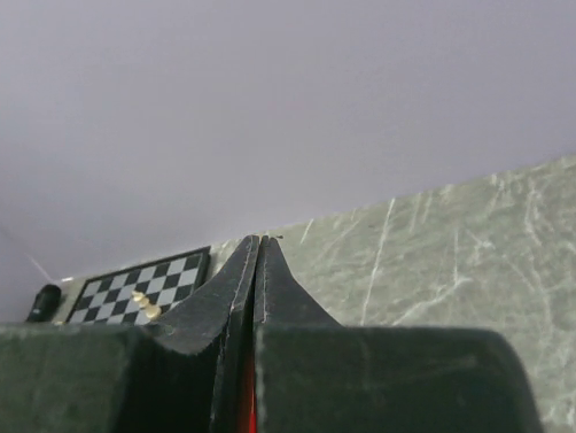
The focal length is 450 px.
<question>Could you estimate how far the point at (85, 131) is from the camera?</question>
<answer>about 76.4 cm</answer>
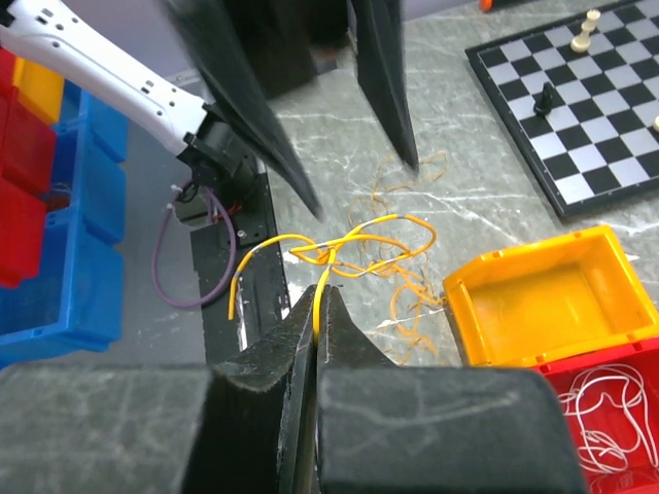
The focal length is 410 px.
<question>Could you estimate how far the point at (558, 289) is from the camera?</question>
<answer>about 48.1 cm</answer>
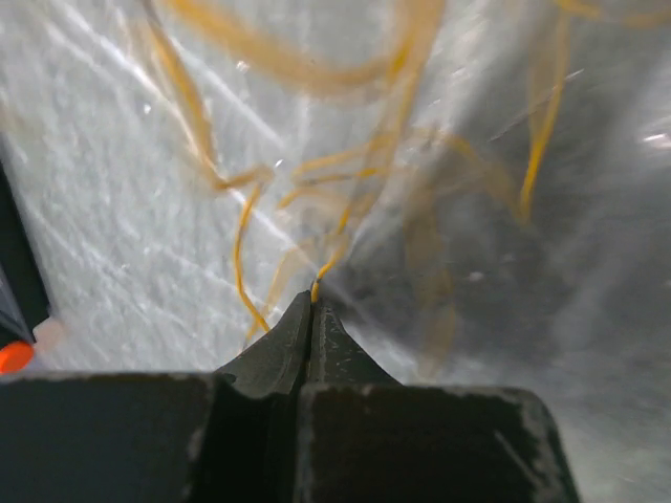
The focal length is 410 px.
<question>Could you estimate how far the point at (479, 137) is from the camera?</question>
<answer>about 9.6 cm</answer>
